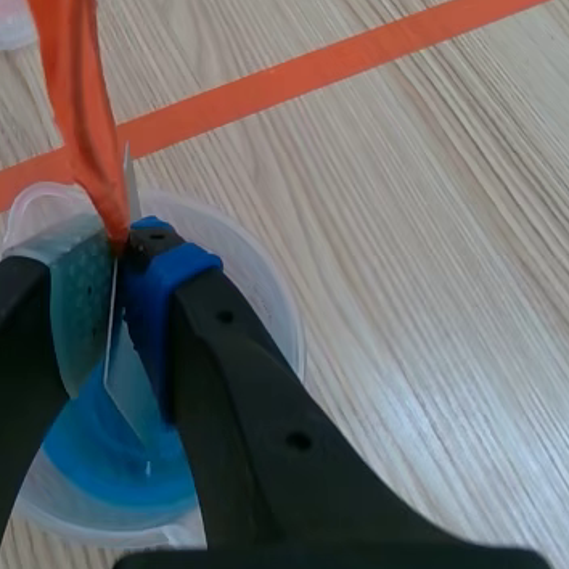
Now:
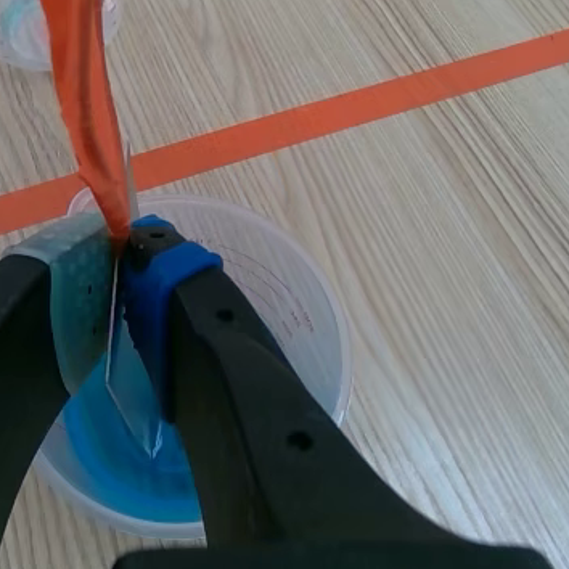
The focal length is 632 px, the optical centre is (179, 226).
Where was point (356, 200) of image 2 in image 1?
[326, 164]
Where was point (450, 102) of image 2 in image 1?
[424, 52]
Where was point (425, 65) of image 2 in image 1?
[396, 14]
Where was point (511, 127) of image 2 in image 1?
[489, 76]
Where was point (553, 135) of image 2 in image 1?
[533, 81]
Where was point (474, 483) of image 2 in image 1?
[452, 449]
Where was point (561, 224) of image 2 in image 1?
[541, 176]
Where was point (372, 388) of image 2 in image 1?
[347, 359]
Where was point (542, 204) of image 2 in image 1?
[521, 157]
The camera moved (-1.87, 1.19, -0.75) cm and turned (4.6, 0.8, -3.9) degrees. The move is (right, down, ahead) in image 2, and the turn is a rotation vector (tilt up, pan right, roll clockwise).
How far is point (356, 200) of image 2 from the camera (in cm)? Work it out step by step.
Match in image 1: (326, 164)
Lens distortion: small
With the camera's turn undone = (326, 164) rotated by (-4.6, -0.8, 3.9) degrees = (318, 225)
Parallax in x = 318 − 356 = -38 px
Pixels from centre = 318 − 179 = 139 px
Depth = (focal length × move right − pixels from centre × move ahead) / parallax = (632 × (-1.87) − 139 × (-0.75)) / (-38) = (-1181.84 − (-104.25)) / (-38) = -1077.59 / (-38) = 28.4 cm
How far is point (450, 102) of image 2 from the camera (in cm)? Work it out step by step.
Match in image 1: (424, 52)
Lens distortion: small
With the camera's turn undone = (424, 52) rotated by (-4.6, -0.8, 3.9) degrees = (419, 122)
Parallax in x = 419 − 450 = -31 px
Pixels from centre = 419 − 179 = 240 px
Depth = (focal length × move right − pixels from centre × move ahead) / parallax = (632 × (-1.87) − 240 × (-0.75)) / (-31) = (-1181.84 − (-180)) / (-31) = -1001.84 / (-31) = 32.3 cm
